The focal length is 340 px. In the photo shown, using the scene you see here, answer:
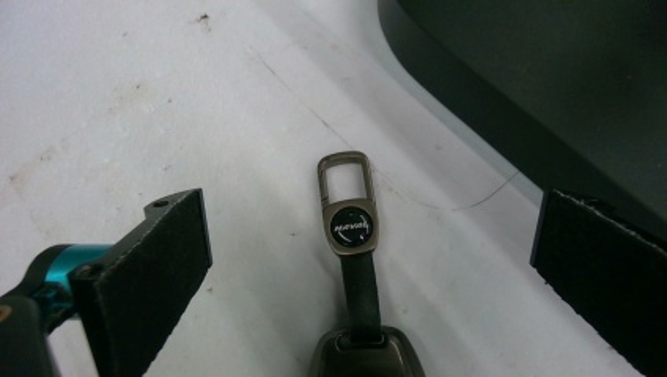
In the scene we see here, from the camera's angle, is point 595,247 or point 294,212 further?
point 294,212

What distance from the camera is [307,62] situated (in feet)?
0.536

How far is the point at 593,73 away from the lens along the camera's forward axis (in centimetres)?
14.7

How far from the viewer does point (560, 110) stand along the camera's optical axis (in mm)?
142

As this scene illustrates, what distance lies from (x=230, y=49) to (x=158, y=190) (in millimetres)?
78

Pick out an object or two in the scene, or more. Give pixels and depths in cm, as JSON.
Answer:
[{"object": "tray wall", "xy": [471, 101], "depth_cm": 13.3}, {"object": "key fob", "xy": [351, 259], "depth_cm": 12.3}]

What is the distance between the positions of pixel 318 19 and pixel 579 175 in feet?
0.439

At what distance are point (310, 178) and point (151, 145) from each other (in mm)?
75

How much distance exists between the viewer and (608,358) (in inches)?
4.43

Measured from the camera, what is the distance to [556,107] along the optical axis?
0.143 m

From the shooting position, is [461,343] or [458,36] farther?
[458,36]

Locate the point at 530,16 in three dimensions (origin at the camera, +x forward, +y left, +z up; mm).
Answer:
(160, -93, 81)

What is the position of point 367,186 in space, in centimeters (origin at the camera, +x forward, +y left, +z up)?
(13.7, -1.4, 0.1)

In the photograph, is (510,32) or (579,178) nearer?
(579,178)

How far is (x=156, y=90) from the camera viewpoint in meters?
0.165

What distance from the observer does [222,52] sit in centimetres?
16.9

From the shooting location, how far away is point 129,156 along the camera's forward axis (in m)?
0.153

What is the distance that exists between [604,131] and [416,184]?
0.261 ft
